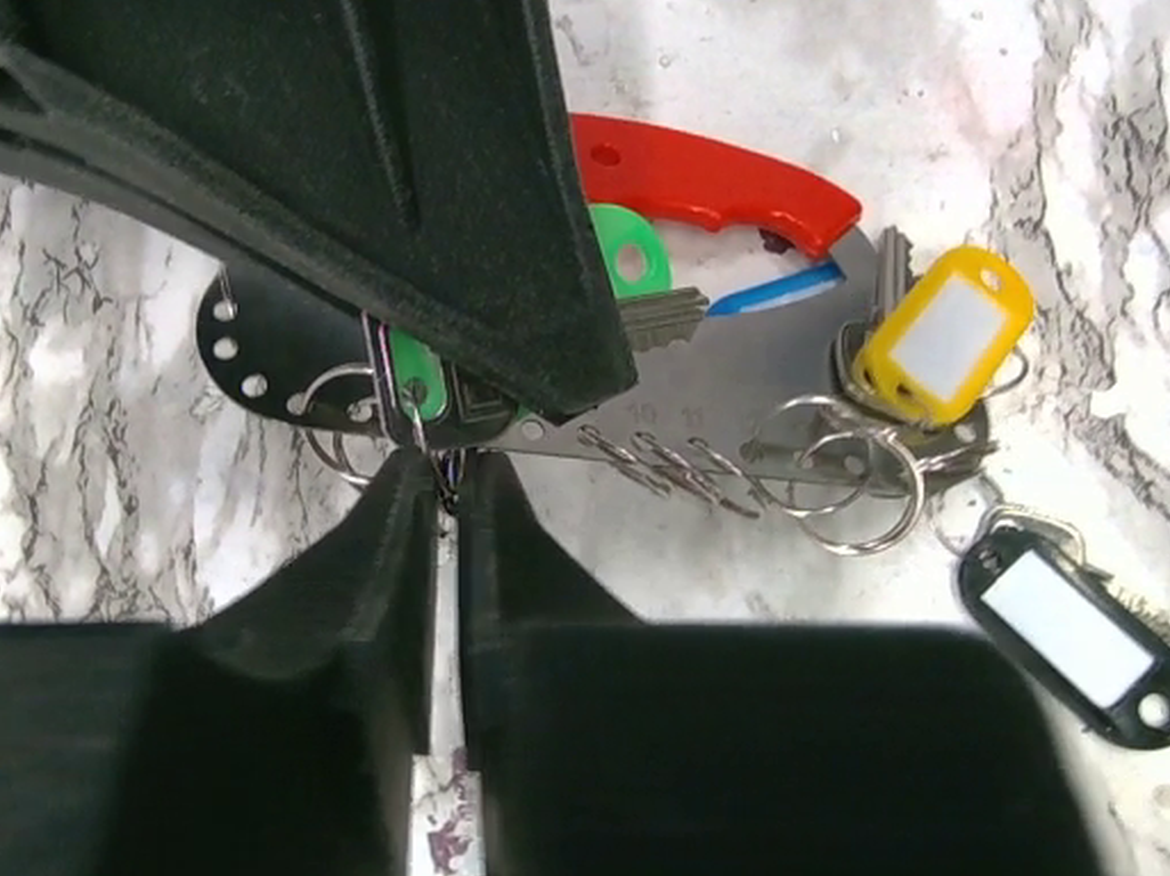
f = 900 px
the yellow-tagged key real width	2.1 cm
